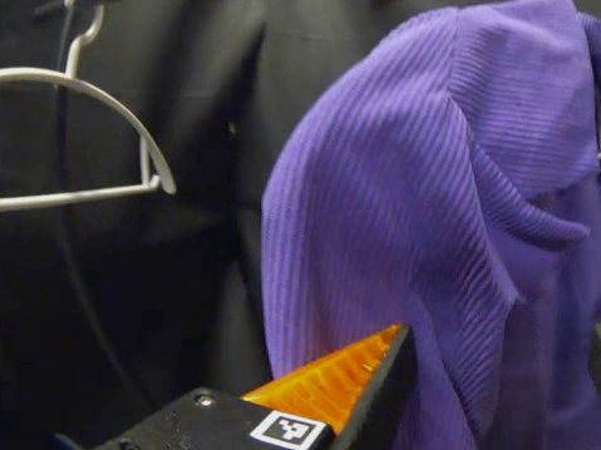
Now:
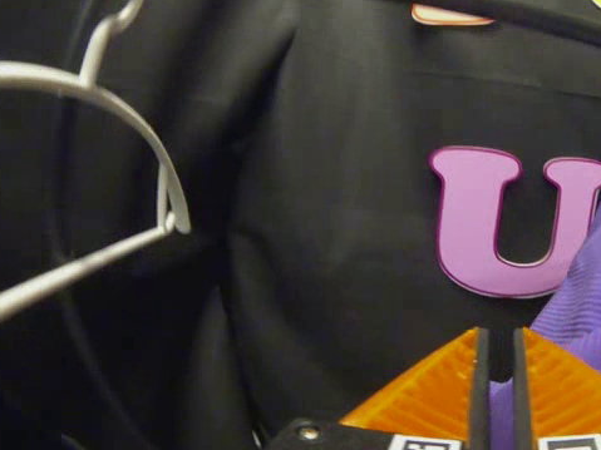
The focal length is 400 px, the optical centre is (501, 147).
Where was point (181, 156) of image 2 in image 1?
[175, 143]
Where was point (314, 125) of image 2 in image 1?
[294, 101]
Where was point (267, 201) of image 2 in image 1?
[264, 173]
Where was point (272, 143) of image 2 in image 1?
[261, 123]
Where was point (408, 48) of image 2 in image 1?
[369, 19]
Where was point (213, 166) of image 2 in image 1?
[209, 150]
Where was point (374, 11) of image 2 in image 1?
out of view
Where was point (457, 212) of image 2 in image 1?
hidden
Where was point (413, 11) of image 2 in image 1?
out of view
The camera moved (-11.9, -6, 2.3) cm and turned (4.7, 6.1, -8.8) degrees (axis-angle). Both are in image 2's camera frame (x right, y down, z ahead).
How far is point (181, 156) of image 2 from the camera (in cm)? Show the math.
Same point in image 1: (175, 143)
Lens distortion: too large to triangulate
Estimated depth ≈ 36.3 cm
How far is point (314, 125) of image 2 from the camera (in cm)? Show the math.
Same point in image 1: (294, 101)
Lens distortion: too large to triangulate
Estimated depth ≈ 55.6 cm
